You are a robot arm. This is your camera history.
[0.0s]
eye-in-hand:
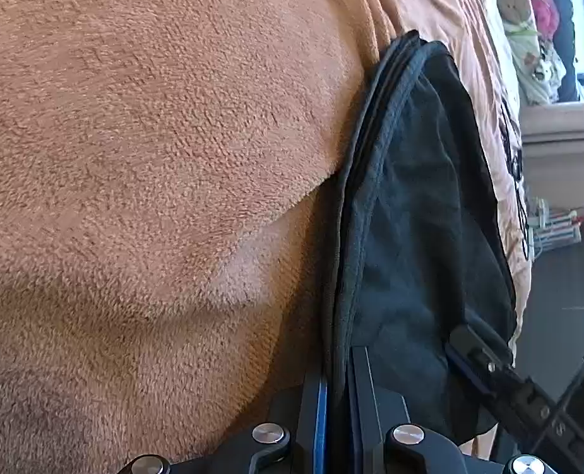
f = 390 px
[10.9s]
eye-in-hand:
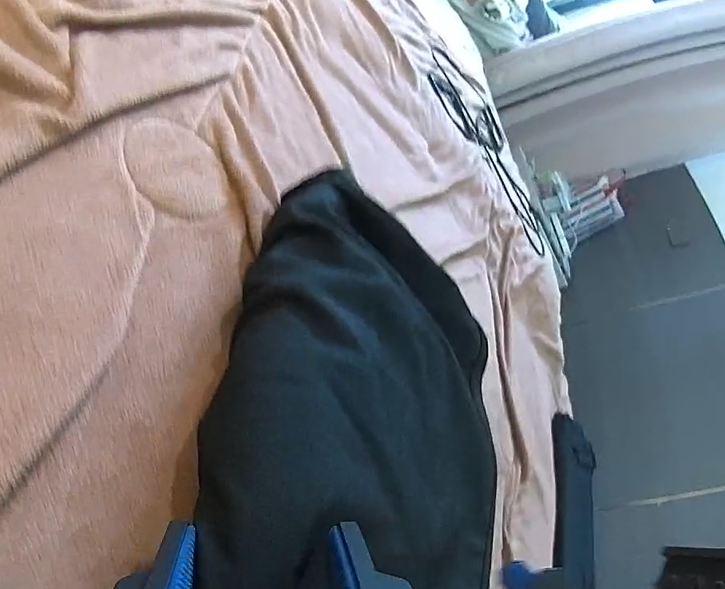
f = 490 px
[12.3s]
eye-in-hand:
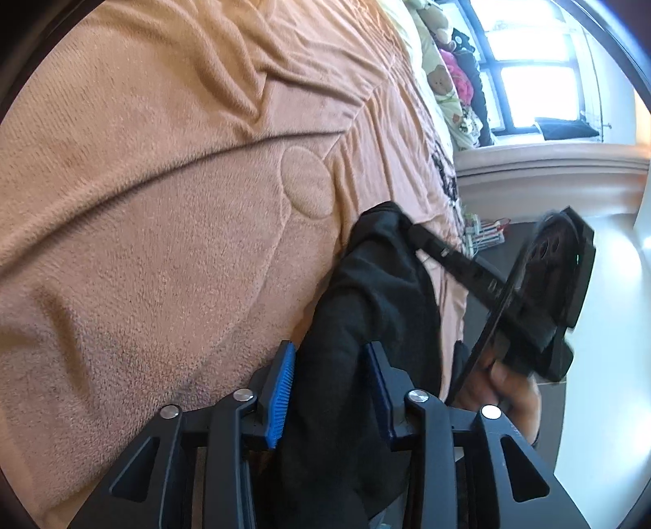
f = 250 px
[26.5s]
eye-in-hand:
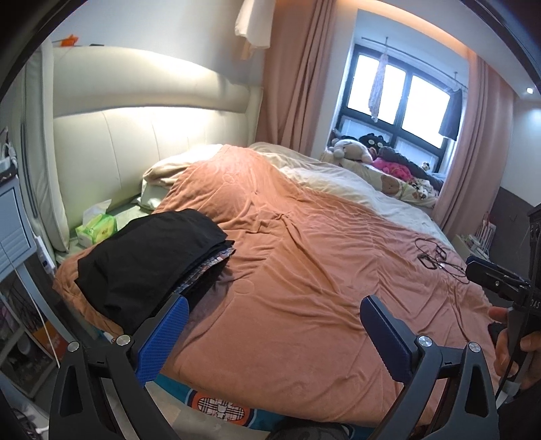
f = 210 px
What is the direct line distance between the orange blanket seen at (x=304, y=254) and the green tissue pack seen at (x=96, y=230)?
64.2 cm
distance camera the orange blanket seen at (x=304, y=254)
63.7 cm
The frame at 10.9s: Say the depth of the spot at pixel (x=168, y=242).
16.7 cm
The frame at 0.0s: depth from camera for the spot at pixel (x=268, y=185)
12.8 cm
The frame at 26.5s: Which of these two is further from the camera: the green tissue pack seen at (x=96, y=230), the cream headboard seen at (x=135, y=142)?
the cream headboard
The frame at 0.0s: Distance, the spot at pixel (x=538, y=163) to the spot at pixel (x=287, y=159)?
190.6 cm
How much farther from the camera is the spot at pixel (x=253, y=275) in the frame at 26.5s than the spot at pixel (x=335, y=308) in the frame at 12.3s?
39.1 cm
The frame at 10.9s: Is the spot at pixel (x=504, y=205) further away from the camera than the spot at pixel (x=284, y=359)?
yes
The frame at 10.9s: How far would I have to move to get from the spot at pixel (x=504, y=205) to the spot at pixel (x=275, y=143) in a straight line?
47.3 cm
